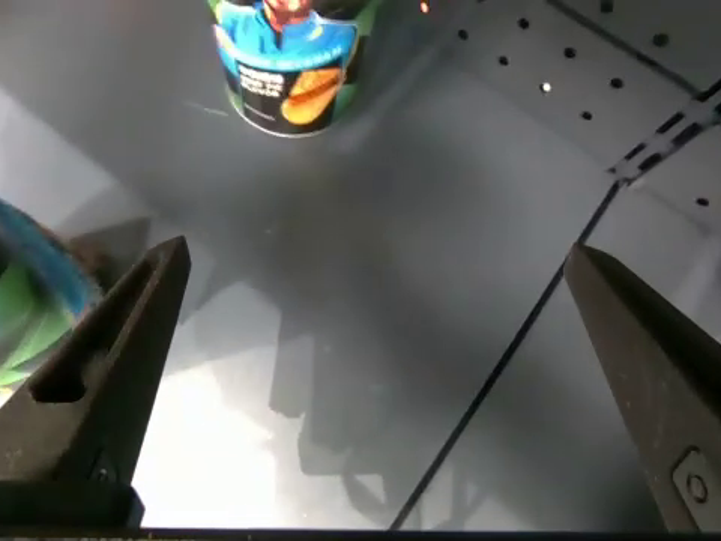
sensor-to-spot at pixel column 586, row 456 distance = 233 mm.
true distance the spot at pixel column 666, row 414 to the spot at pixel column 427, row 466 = 153 mm.
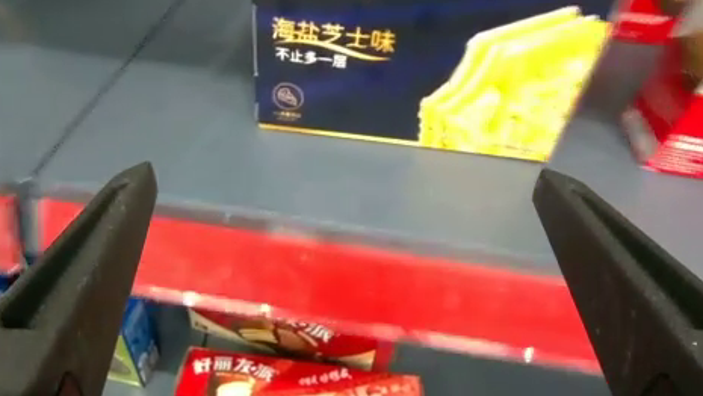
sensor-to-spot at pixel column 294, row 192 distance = 248 mm.
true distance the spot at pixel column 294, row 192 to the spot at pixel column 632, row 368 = 180 mm.
